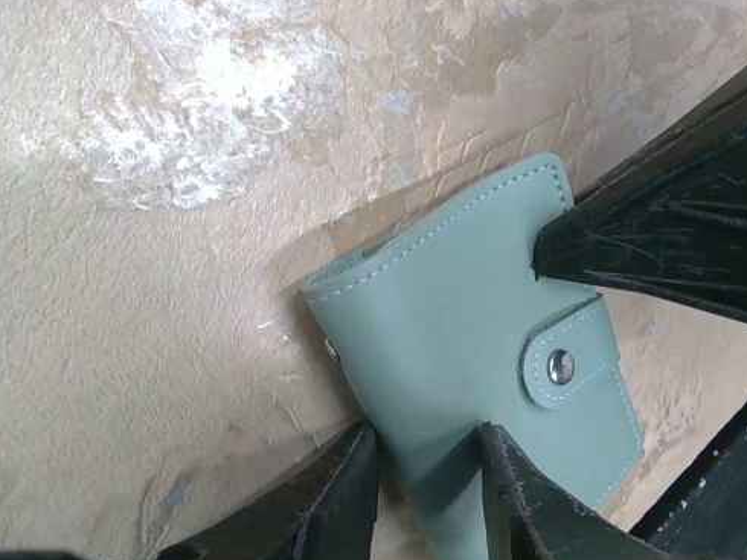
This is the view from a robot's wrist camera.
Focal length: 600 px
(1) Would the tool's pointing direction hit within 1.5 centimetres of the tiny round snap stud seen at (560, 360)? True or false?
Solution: false
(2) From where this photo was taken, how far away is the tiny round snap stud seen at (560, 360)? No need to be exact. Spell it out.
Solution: sixteen centimetres
